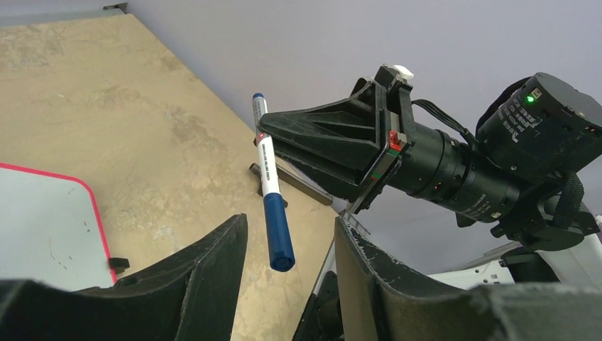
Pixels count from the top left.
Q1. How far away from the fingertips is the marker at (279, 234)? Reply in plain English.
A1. Approximately 0.9 cm.

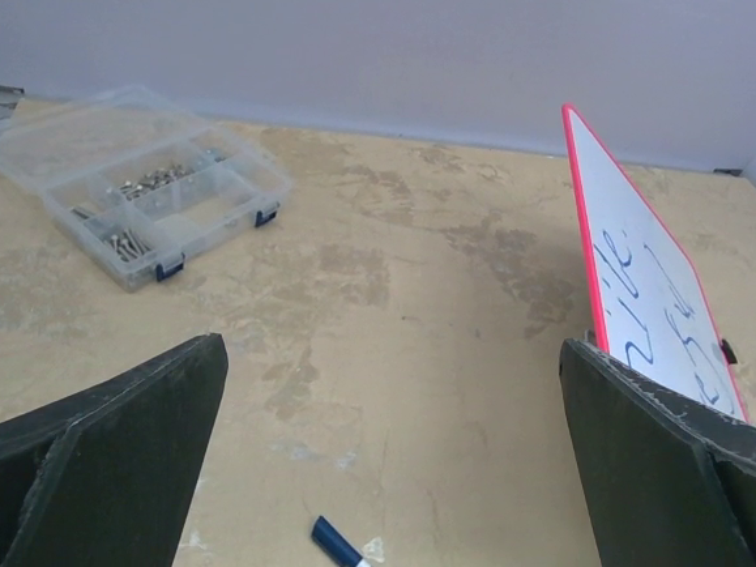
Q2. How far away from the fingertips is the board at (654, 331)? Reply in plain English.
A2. Approximately 34.8 cm.

